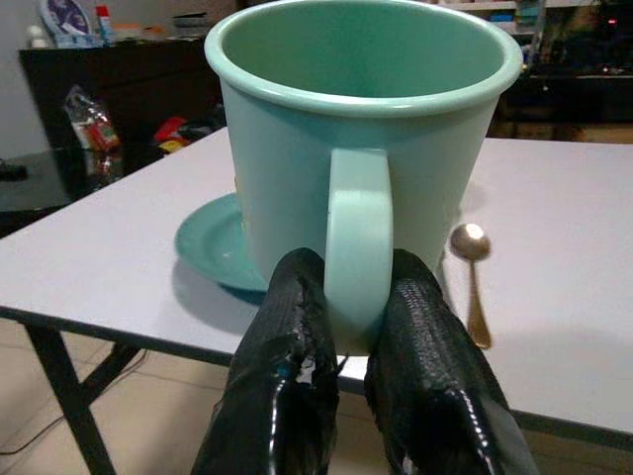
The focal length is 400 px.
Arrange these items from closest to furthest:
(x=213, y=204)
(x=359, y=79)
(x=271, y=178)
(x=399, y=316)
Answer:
1. (x=399, y=316)
2. (x=271, y=178)
3. (x=359, y=79)
4. (x=213, y=204)

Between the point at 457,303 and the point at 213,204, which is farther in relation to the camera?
the point at 213,204

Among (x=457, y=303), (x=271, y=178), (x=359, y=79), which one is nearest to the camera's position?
(x=271, y=178)

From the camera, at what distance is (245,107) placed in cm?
9.7

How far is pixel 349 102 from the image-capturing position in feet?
0.26

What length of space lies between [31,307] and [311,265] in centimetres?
36.3

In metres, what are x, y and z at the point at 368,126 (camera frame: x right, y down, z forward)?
(0.011, -0.022, 0.082)

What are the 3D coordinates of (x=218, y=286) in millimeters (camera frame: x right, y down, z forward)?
(-83, 46, 345)

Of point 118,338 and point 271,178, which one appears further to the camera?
point 118,338

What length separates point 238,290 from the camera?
13.23 inches

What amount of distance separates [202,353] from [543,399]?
22.7 centimetres

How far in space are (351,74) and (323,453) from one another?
0.425 feet

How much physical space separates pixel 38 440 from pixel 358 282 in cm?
114.2

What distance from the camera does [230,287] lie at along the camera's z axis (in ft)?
1.11

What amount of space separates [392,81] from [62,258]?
1.298ft

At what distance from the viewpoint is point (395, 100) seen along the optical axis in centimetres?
8.0

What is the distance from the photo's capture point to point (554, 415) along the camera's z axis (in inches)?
9.39

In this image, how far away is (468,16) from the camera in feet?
0.40

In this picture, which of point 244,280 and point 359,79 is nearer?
point 359,79

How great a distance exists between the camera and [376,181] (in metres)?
0.08

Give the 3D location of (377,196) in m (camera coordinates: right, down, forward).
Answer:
(0.012, -0.007, 0.076)

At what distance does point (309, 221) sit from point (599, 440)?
0.25 meters

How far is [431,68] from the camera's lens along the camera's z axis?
0.14m
